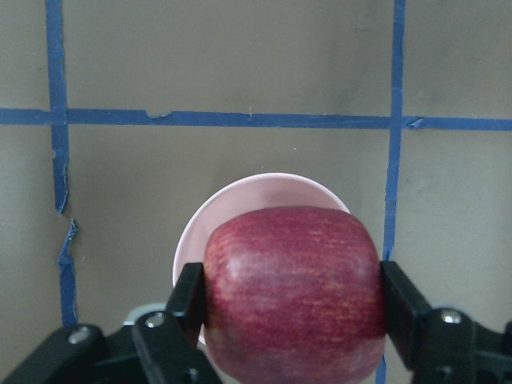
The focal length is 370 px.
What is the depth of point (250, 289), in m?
0.135
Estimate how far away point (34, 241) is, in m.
0.248
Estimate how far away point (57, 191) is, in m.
0.247
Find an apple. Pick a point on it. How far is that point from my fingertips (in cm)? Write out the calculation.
Where the fingertips would meet: pixel (289, 281), depth ≈ 15.9 cm
Apple: pixel (291, 288), depth ≈ 13.3 cm
Ahead = object depth - fingertip depth = 13.3 - 15.9 = -2.6 cm
Right of the fingertips ≈ -0.1 cm
Down from the fingertips ≈ -0.4 cm
Straight-line distance = √(ahead² + right² + down²) = √((-2.6)² + (-0.1)² + (-0.4)²) = 2.6 cm
